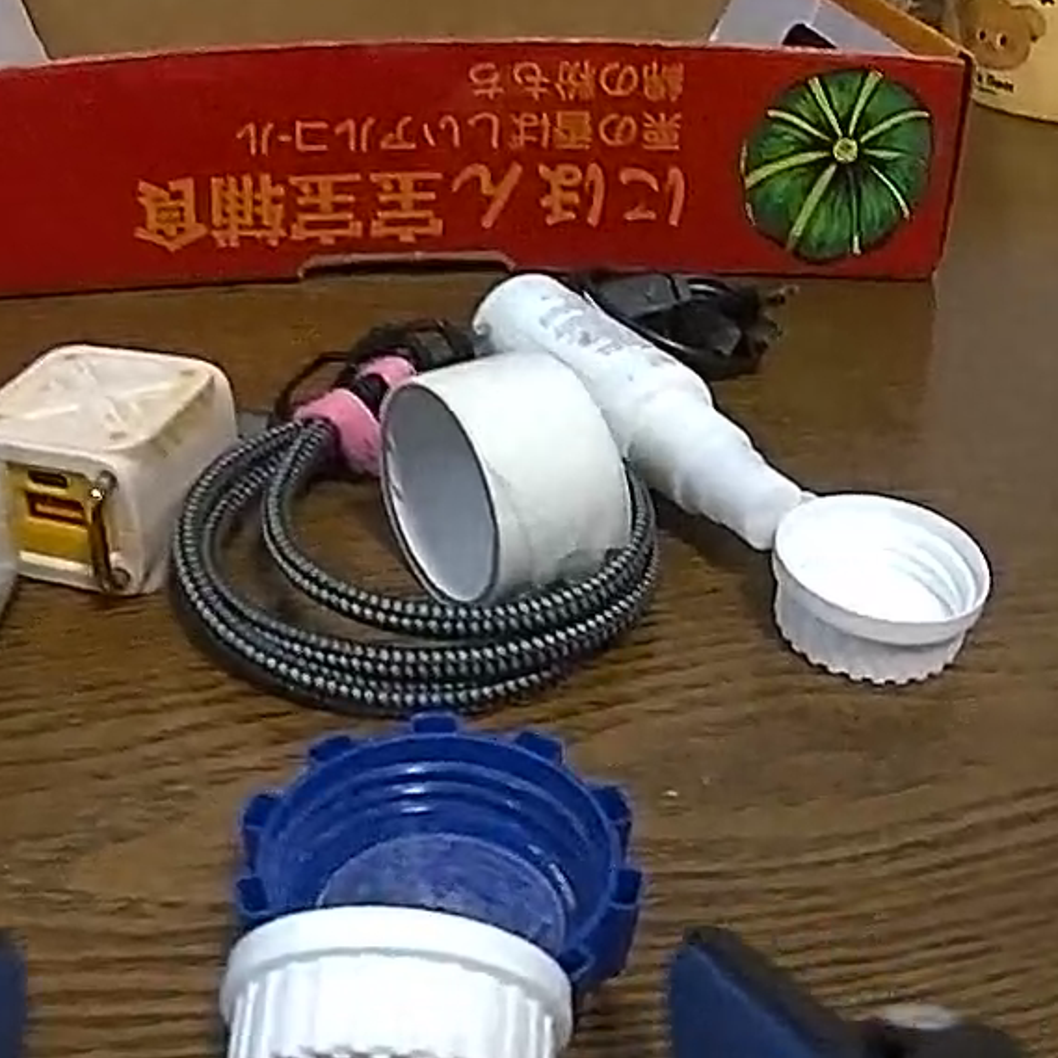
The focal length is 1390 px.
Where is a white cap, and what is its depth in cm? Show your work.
Pixel: (391, 1036)
Endpoints: (229, 1029), (564, 1041)
Apparent size = √((564 - 229)² + (1041 - 1029)²) = 335 px
True size ≈ 3.7 cm
Depth = focal length · true size / apparent size = 1390 · 3.7 / 335 = 15.4 cm
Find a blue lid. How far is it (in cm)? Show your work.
Pixel: (443, 817)
Endpoints: (250, 802), (640, 878)
Apparent size = √((640 - 250)² + (878 - 802)²) = 397 px
True size ≈ 5.5 cm
Depth = focal length · true size / apparent size = 1390 · 5.5 / 397 = 19.3 cm
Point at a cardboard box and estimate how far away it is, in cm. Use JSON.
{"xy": [556, 103], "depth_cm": 35.9}
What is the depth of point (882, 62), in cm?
34.8
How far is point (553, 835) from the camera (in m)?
0.19
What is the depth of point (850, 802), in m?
0.21
